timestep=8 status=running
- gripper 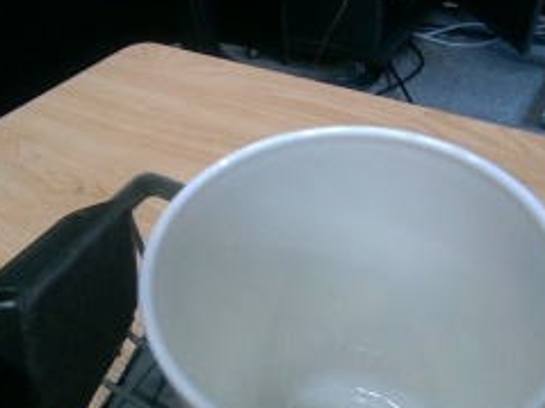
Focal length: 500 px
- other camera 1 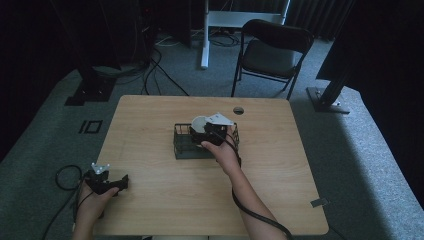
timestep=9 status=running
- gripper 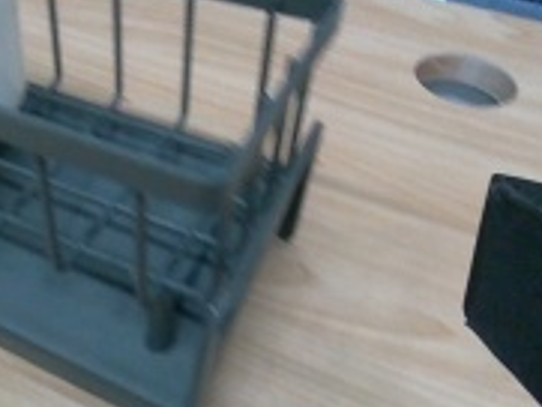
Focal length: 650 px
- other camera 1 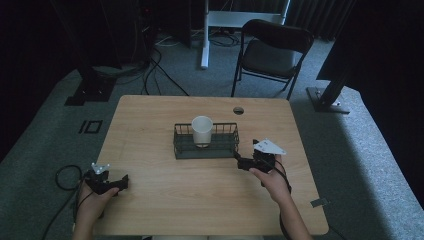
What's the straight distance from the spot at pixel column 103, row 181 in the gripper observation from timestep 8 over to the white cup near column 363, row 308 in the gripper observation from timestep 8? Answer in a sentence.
The white cup near column 363, row 308 in the gripper observation from timestep 8 lies at a distance from the spot at pixel column 103, row 181 in the gripper observation from timestep 8 of about 271 millimeters.
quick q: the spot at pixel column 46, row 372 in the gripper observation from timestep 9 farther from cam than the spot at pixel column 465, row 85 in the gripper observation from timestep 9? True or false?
False.
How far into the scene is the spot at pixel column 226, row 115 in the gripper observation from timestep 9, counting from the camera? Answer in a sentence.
The range from the camera to the spot at pixel column 226, row 115 in the gripper observation from timestep 9 is 316 millimeters.
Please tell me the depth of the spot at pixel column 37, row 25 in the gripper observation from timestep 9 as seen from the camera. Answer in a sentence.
The distance between the camera and the spot at pixel column 37, row 25 in the gripper observation from timestep 9 comes out to 358 millimeters.
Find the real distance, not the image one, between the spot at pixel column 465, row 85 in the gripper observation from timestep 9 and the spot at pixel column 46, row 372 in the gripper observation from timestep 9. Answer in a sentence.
Between the spot at pixel column 465, row 85 in the gripper observation from timestep 9 and the spot at pixel column 46, row 372 in the gripper observation from timestep 9, the distance is 277 millimeters.
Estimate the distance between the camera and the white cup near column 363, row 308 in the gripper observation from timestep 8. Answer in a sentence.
Relative to the camera, the white cup near column 363, row 308 in the gripper observation from timestep 8 sits at a depth of 122 millimeters.
